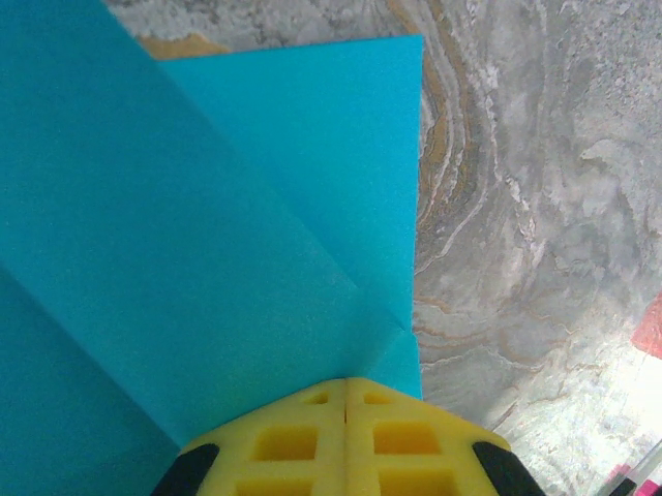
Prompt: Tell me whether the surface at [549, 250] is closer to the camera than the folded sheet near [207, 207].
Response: No

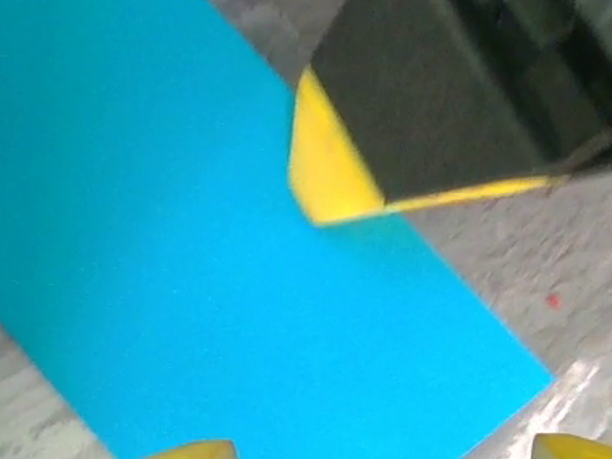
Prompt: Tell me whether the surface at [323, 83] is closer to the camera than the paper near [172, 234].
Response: Yes

